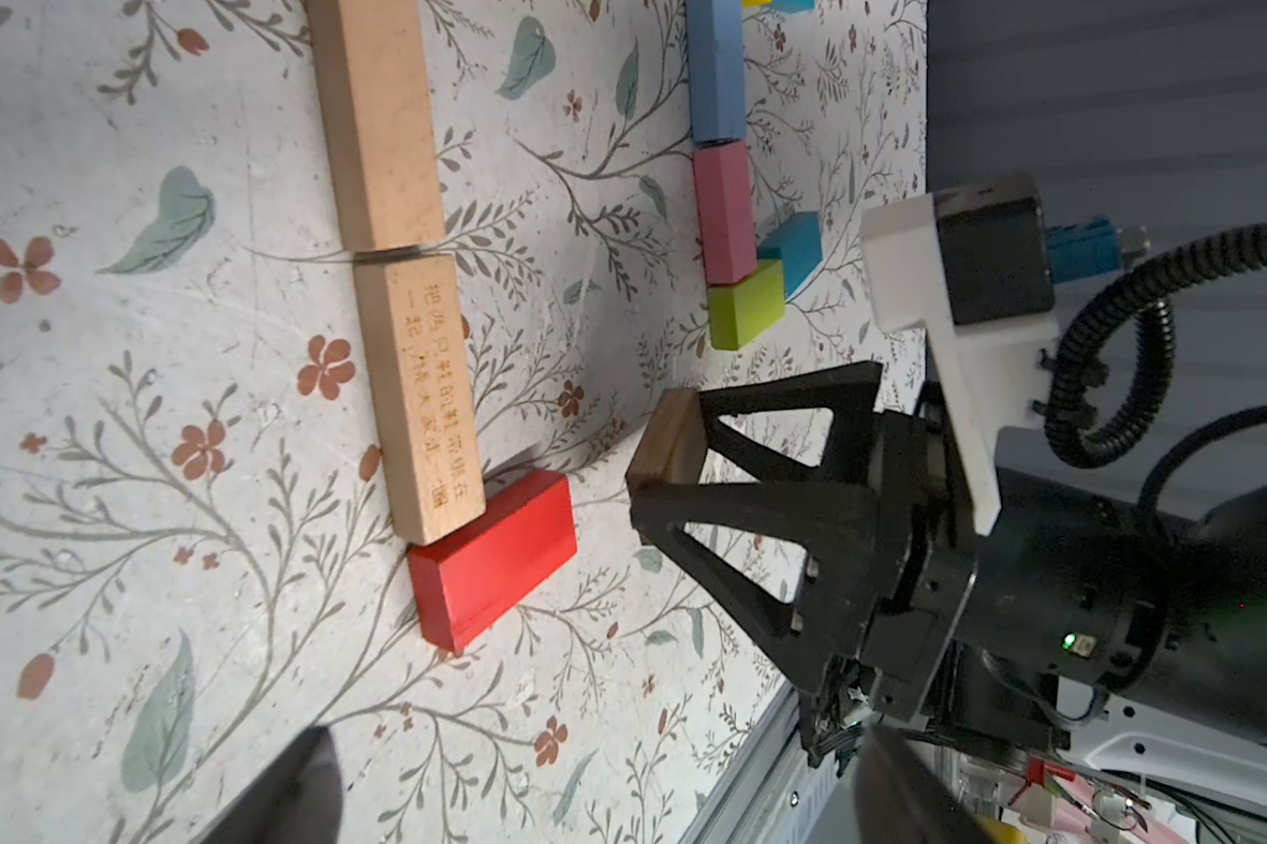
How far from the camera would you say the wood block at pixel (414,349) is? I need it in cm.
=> Somewhere near 19.6 centimetres.
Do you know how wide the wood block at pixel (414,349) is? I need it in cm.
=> About 2.7 centimetres, judging by the image.
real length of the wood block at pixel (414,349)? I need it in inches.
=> Probably 2.9 inches.
